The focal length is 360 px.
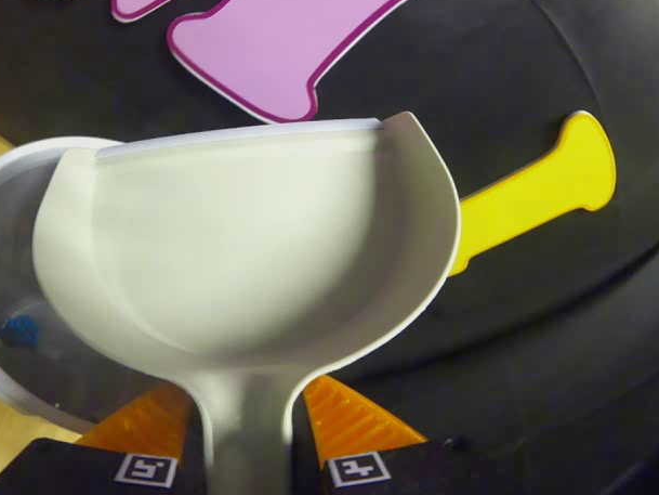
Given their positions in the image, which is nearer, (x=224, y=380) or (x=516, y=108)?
(x=224, y=380)

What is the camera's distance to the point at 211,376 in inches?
4.41

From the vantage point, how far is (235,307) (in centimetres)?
14.8

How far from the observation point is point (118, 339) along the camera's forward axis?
115 mm

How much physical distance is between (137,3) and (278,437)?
320 millimetres

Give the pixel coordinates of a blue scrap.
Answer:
[21,330]

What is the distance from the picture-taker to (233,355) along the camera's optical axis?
136 millimetres

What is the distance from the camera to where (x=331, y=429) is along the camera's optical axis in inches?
3.74

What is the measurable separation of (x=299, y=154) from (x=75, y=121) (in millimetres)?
262

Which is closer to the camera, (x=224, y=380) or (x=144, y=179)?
(x=224, y=380)

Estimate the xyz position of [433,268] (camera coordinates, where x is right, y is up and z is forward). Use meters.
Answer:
(0.043, -0.010, 0.139)

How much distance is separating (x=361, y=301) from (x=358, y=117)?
0.188 meters

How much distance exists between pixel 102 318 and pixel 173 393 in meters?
0.048

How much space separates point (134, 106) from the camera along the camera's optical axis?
0.252 metres

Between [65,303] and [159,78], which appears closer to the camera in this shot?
[65,303]

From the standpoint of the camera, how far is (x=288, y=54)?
226 millimetres

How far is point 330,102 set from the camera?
0.852 feet

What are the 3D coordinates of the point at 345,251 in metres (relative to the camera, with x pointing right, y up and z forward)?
(0.008, -0.002, 0.161)
